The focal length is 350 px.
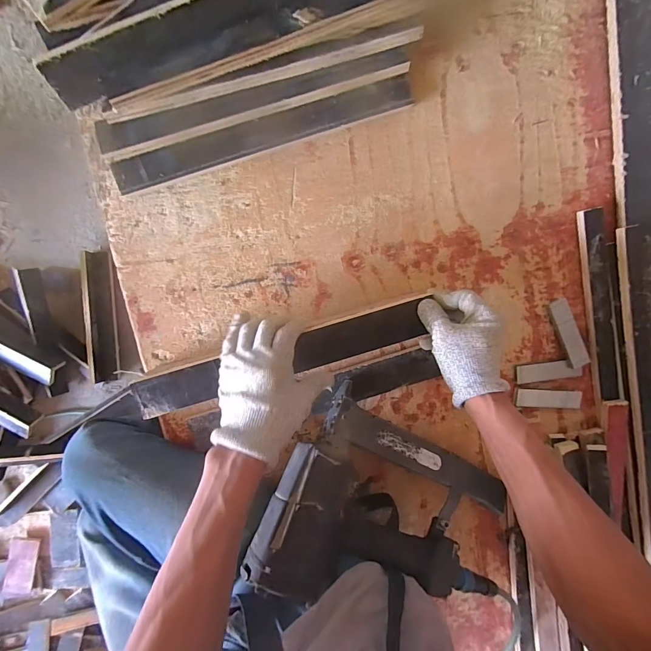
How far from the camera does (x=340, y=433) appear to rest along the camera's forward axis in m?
0.436

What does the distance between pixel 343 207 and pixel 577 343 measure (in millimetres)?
385

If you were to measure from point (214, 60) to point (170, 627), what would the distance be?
515 mm

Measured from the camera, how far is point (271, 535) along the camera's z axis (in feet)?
1.223

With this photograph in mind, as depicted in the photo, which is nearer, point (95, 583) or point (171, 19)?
point (171, 19)

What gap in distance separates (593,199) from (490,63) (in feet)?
0.753

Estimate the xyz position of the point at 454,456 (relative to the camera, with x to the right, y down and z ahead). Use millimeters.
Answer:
(183, 186, 498)

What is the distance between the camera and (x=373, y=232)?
0.468 meters

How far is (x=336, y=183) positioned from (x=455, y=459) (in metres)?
0.413

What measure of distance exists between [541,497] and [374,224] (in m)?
0.353

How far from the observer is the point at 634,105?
452 millimetres

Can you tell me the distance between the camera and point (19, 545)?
116.6cm

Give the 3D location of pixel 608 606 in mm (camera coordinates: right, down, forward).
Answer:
(225, 223, 279)

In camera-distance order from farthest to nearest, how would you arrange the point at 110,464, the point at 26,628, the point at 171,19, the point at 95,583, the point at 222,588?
the point at 26,628 > the point at 95,583 > the point at 110,464 > the point at 171,19 > the point at 222,588

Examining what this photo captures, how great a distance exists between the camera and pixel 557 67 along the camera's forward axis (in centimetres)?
45.4

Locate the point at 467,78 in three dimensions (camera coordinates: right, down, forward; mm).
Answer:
(180, -314, 446)

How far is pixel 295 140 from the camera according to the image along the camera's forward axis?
0.439m

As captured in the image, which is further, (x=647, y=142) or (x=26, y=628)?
(x=26, y=628)

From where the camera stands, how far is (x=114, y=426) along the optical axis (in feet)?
1.577

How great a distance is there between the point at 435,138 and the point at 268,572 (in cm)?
53.8

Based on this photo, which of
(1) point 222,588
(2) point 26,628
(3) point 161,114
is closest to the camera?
(1) point 222,588

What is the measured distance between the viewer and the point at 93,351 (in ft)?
3.394

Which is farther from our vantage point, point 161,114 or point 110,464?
point 110,464
